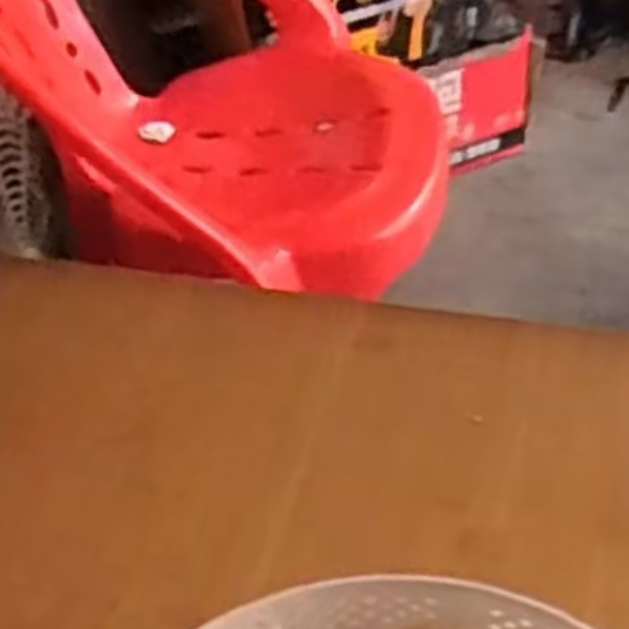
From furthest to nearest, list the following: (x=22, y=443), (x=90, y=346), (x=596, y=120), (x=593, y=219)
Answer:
(x=596, y=120) > (x=593, y=219) > (x=90, y=346) > (x=22, y=443)

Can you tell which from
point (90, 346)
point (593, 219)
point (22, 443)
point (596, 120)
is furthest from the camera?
point (596, 120)

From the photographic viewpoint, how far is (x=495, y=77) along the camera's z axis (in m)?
1.457

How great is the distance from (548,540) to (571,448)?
0.175 ft

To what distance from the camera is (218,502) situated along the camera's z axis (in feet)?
1.701

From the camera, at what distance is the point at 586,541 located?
1.570 ft

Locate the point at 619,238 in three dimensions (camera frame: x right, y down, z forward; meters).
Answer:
(0.384, -0.095, 1.384)

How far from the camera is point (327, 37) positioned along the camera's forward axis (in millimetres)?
1209

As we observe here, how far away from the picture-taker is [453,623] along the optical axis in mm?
407

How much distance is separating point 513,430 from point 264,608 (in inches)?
6.86

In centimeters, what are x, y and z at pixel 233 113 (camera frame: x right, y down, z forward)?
(-8.3, -20.5, 116.2)

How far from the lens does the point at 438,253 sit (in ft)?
4.536

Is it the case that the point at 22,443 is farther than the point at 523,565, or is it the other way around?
the point at 22,443

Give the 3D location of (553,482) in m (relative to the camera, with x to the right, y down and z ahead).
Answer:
(0.110, 0.077, 0.503)

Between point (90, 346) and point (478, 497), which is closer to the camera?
point (478, 497)

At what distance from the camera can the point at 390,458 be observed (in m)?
0.528

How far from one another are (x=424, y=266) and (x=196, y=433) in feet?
2.761

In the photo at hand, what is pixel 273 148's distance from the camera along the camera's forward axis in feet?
3.704

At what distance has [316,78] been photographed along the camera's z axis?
1.179 m

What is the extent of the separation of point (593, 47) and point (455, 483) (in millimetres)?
1389

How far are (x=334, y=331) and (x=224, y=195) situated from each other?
20.44 inches

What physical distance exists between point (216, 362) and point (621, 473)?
0.219m

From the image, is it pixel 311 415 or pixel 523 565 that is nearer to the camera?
pixel 523 565
